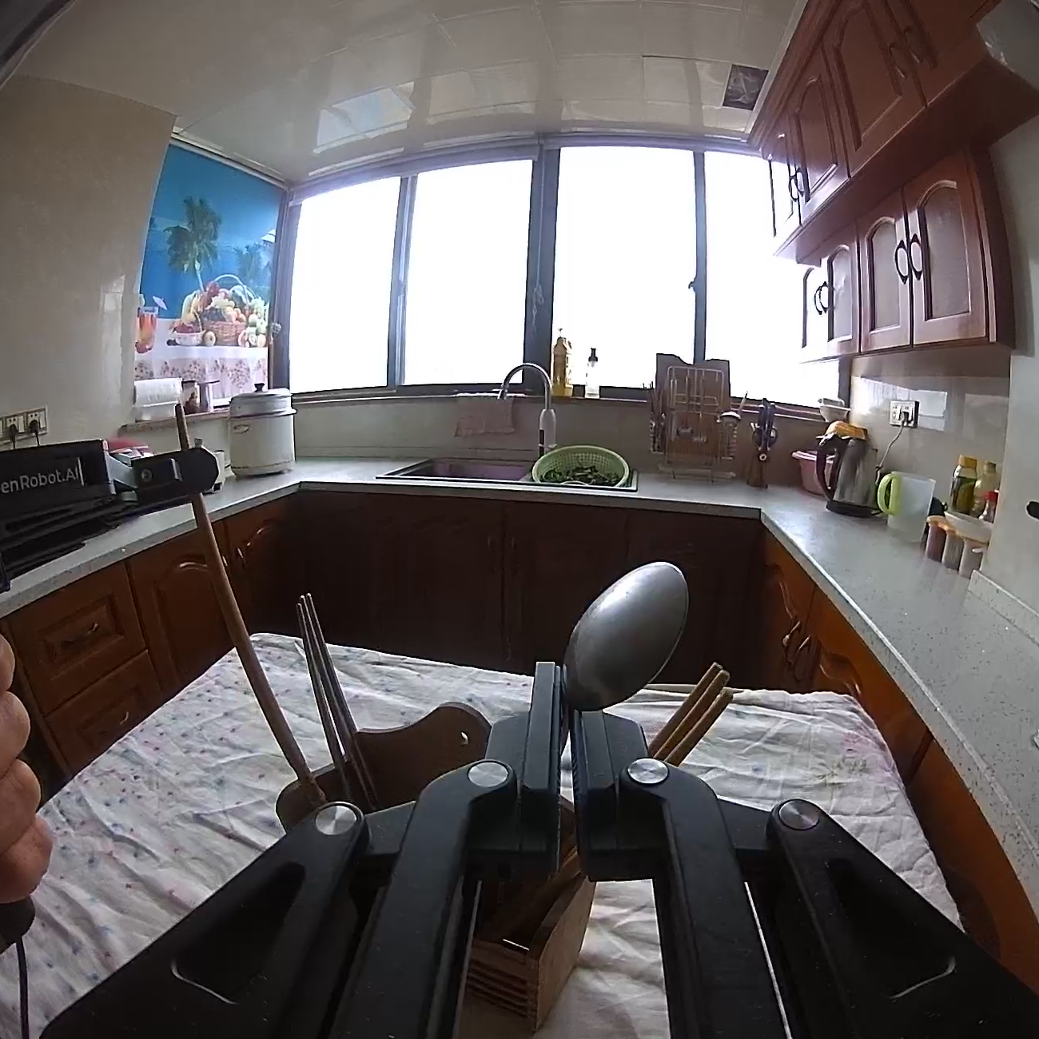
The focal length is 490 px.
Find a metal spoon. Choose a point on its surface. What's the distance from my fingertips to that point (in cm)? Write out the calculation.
Where the fingertips would meet: at (561, 684), depth ≈ 12.9 cm
Metal spoon: at (625, 636), depth ≈ 10.0 cm
Forward = object depth - fingertip depth = 10.0 - 12.9 = -2.9 cm
Right of the fingertips ≈ 1.3 cm
Down from the fingertips ≈ -1.8 cm
Total distance = √(forward² + right² + down²) = √((-2.9)² + 1.3² + (-1.8)²) = 3.7 cm
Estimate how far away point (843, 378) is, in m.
1.74
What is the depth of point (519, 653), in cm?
150.4
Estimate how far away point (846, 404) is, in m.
1.75
